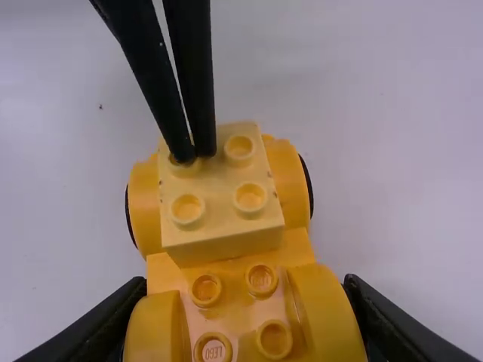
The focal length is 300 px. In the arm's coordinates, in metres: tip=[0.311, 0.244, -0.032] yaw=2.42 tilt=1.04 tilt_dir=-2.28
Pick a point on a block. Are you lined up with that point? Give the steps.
Block: pixel (220, 207)
Spot straight below the gripper: (244, 292)
Offset right in the image ≈ -0.005 m
Offset up in the image ≈ 0.014 m
Image right, in the arm's axes = (cos(yaw), sin(yaw)) = (cos(2.42), sin(2.42)) = (-0.751, 0.661)
Image up, in the arm's axes = (-sin(yaw), cos(yaw)) = (-0.661, -0.751)
Move = offset right * image right + offset up * image up = -0.005 * (-0.751, 0.661) + 0.014 * (-0.661, -0.751) = (-0.005, -0.014) m
Target = tip + move = (0.311, 0.244) + (-0.005, -0.014) = (0.306, 0.230) m
Length of the move = sqrt((-0.005)^2 + (-0.014)^2) = 0.015 m
Lined up (within 0.02 m)? 0.015 < 0.02, so yes
